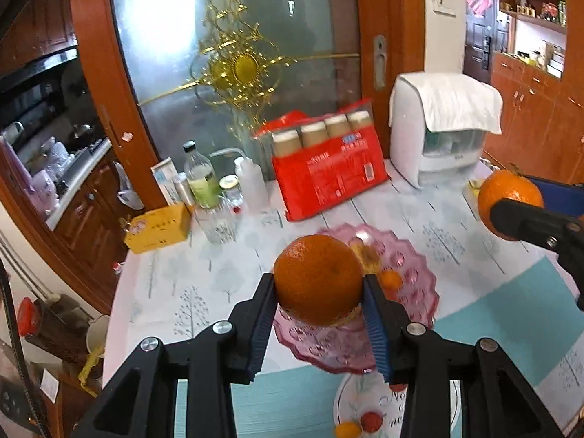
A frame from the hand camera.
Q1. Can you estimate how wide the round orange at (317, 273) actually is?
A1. 0.041 metres

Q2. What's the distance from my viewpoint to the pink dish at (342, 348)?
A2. 0.349 metres

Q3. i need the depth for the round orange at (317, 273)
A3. 0.106 metres

